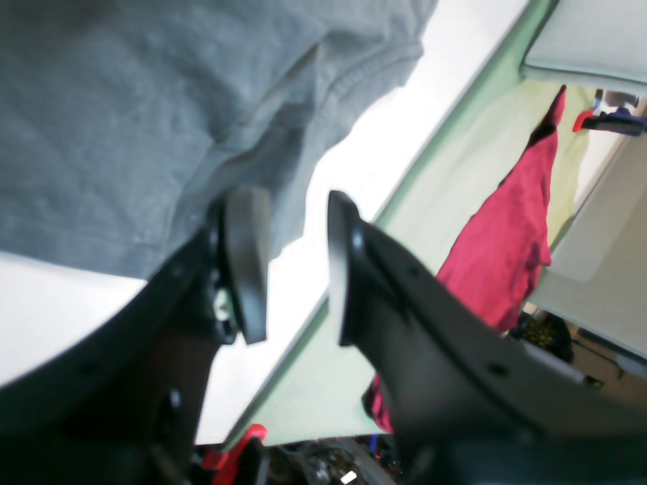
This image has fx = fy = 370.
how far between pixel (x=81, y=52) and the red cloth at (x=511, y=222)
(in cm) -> 60.7 cm
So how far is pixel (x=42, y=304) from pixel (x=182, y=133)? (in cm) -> 9.6 cm
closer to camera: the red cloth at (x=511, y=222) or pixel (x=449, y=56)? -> pixel (x=449, y=56)
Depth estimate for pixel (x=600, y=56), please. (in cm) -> 35.4 cm
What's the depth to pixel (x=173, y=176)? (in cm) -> 16.5 cm
